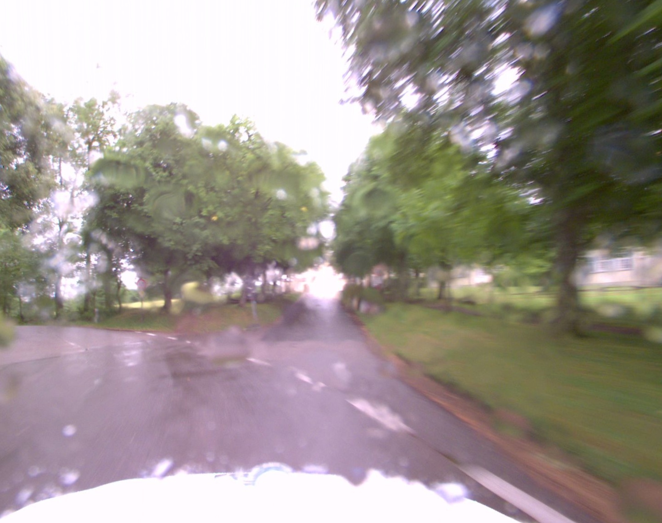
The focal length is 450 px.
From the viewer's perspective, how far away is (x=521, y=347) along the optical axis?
9.79 metres

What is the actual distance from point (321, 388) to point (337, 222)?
35444 millimetres

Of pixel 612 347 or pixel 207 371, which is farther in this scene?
pixel 207 371

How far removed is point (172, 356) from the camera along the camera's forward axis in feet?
41.8

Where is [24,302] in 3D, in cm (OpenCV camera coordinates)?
(-3489, 436, 4460)

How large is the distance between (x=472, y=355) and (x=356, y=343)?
801 centimetres

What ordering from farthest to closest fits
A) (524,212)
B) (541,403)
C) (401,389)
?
(524,212)
(401,389)
(541,403)

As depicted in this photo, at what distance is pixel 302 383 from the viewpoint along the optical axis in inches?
335

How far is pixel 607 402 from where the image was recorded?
5.46 metres

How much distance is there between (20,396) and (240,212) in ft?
78.9

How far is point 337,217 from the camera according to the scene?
131ft

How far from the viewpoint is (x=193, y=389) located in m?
7.65

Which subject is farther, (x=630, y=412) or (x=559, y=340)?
(x=559, y=340)

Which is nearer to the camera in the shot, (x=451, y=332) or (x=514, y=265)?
(x=451, y=332)

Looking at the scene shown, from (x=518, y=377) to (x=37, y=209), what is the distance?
2145cm

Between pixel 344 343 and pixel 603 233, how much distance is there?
10.5 metres

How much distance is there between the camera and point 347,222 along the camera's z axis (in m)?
35.7

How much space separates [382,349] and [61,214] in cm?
3708

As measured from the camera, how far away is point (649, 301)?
23.4 meters

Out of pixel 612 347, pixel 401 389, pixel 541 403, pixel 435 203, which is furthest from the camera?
pixel 435 203

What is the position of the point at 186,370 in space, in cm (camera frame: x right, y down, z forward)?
(-344, 251, 986)

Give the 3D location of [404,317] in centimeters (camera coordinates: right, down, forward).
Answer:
(298, 248, 2048)

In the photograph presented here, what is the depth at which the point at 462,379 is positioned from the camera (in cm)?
812
